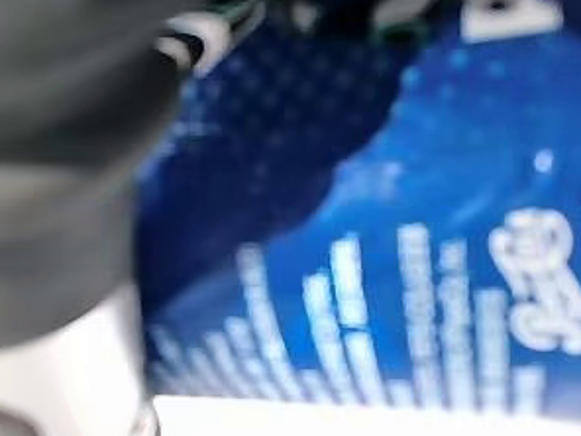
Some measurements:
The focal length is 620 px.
Operator: Under 10 cm from the camera, point (395, 370)? True or false?
Robot: true
Operator: Guess how far point (389, 273) is from the lens. Give it in centimetres.
Robot: Point (389, 273) sits about 8.0 cm away.
Operator: How far from point (395, 370) is point (205, 132) in centimetres?
Robot: 4.3 cm or so.
Operator: Range to point (205, 132) in centimetres?
Robot: It's about 8.8 cm away.
Operator: What depth does the camera see point (570, 273) at in centimetres?
Robot: Estimated at 7.3 cm.
